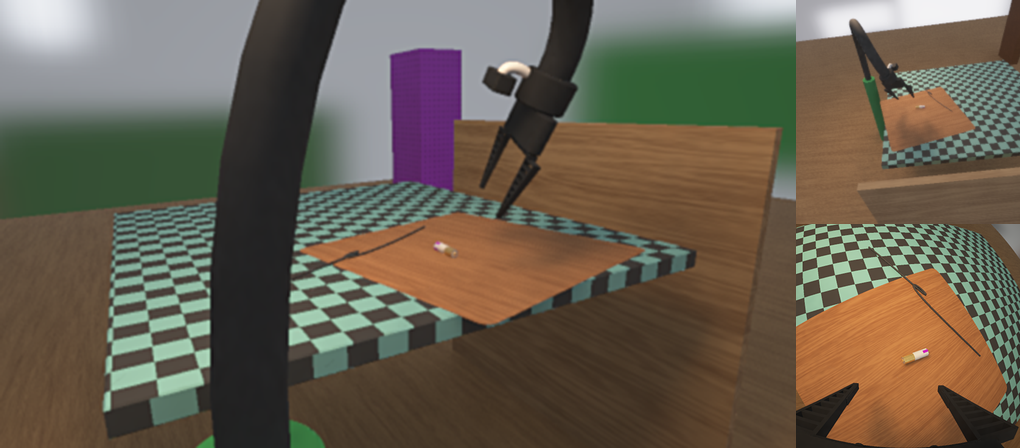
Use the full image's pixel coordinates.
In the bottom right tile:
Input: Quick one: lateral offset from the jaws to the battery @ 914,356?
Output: Roughly 3 centimetres right.
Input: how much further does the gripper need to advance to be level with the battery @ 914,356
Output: That'd be 10 centimetres.
